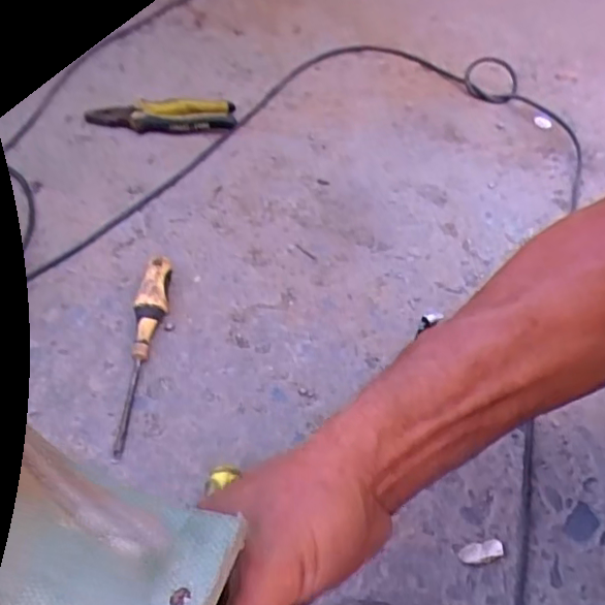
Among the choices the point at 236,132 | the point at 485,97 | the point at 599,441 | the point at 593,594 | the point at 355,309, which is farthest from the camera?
the point at 485,97

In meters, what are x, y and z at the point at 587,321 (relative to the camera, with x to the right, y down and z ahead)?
(0.144, 0.010, 0.307)

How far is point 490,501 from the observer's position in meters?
0.523

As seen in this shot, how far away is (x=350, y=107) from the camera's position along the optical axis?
874 millimetres

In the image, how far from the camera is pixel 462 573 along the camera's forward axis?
1.599ft

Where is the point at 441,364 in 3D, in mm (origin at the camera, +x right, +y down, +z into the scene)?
(69, 31, 300)

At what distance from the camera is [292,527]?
25.0 cm

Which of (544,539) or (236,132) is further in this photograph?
(236,132)

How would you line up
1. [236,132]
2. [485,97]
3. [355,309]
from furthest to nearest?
[485,97] > [236,132] > [355,309]

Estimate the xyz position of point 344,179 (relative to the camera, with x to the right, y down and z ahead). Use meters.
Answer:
(0.052, -0.153, 0.754)

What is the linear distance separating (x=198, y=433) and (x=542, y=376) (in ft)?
1.083

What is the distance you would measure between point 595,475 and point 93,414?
45.7 centimetres

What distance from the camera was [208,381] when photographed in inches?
22.91

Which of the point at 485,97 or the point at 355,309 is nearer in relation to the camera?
the point at 355,309

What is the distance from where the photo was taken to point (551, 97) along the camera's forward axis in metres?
0.956

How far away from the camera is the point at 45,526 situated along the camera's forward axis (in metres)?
0.255

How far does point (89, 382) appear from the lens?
0.572 m

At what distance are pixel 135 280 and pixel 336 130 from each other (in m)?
0.355

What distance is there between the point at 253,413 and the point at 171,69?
580 millimetres

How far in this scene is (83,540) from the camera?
9.87 inches

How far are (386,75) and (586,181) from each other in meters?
0.337

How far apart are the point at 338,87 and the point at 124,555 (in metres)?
0.801

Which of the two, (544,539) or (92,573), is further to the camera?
(544,539)
